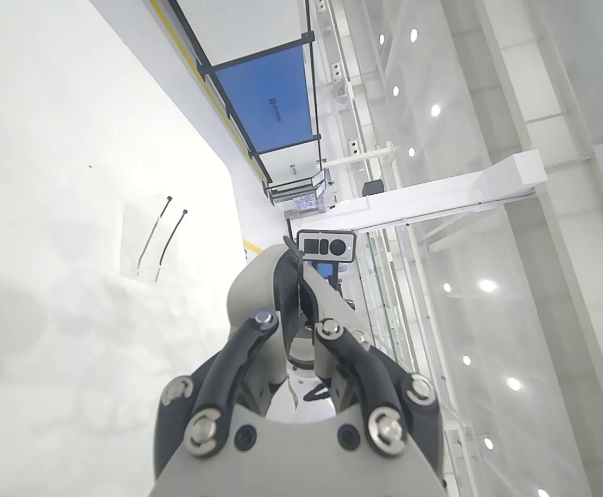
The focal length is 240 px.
**Question:** Please tell me whether point (490, 426) or point (558, 259) is farther from the camera.
**Answer:** point (490, 426)

**Question:** Depth-wise, point (223, 84) or point (81, 357): which comes first?
**Answer:** point (81, 357)

**Question:** Of point (239, 62) and point (57, 74), which has the smaller depth?
**Answer:** point (57, 74)

